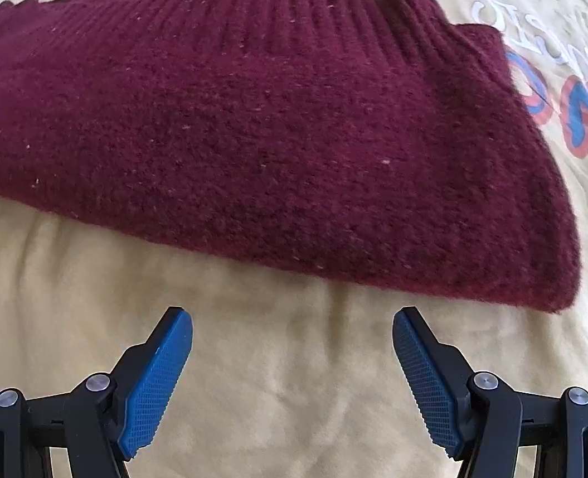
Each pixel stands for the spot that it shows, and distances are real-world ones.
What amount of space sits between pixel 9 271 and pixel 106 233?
6.9cm

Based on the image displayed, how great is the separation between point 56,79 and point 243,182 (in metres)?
0.151

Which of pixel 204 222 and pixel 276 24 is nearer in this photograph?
pixel 204 222

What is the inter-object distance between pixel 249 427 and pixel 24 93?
23.3cm

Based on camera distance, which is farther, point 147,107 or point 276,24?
point 276,24

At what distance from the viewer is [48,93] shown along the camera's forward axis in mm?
156

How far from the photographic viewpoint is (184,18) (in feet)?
0.563

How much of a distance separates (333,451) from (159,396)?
7.6 cm

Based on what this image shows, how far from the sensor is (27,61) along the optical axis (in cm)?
16.9

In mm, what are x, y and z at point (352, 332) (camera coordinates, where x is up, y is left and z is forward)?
(-39, -24, 139)

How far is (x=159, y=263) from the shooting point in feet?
0.491

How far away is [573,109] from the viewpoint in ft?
0.693

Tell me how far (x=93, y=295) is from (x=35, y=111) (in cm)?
11.9

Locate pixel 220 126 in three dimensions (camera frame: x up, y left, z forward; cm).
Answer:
(4.9, 3.3, 14.3)

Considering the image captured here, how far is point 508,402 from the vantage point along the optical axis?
0.207 feet

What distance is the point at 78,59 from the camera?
6.41 inches

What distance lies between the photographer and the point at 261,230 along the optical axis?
0.132m

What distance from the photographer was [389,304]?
14.3 cm

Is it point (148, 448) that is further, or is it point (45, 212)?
point (45, 212)

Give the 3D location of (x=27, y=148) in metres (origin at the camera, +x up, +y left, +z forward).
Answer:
(0.047, 0.147, 0.142)

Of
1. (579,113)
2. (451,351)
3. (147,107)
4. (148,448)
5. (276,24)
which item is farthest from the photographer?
(579,113)

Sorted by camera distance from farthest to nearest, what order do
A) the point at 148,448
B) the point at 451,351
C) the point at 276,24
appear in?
the point at 276,24, the point at 148,448, the point at 451,351

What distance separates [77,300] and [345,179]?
0.136 m
